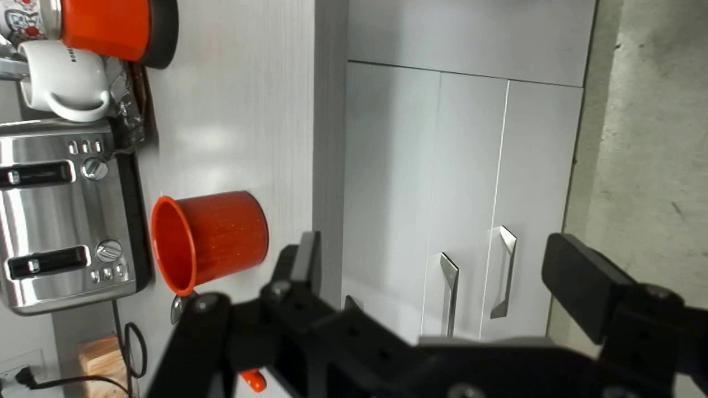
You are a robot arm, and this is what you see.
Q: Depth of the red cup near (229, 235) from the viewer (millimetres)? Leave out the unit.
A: 365
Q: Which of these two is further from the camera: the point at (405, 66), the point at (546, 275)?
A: point at (405, 66)
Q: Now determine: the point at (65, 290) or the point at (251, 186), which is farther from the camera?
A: point at (65, 290)
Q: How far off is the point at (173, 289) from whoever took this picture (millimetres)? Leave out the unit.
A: 373
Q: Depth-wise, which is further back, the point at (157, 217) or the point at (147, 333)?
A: point at (147, 333)
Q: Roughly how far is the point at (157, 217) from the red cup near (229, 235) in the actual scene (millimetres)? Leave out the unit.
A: 79
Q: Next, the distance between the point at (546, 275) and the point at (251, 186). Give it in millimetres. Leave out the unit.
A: 309
